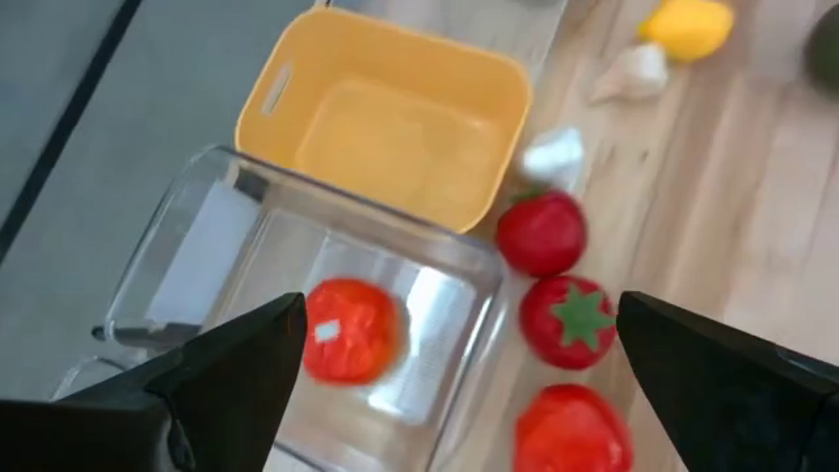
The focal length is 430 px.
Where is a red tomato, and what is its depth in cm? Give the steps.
Pixel: (566, 314)
Edges: (567, 275), (567, 369)
Apparent span = 369 − 275 = 94 px
True span ≈ 6.3 cm
Distance from the camera = focal length × true span / apparent span = 430 × 6.3 / 94 = 28.8 cm
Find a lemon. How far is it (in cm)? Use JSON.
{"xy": [688, 25], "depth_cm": 34.0}
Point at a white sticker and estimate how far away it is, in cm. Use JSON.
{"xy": [328, 329], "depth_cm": 29.6}
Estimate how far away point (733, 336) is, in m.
0.079
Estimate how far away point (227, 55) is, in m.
1.431
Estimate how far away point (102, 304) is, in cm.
130.6
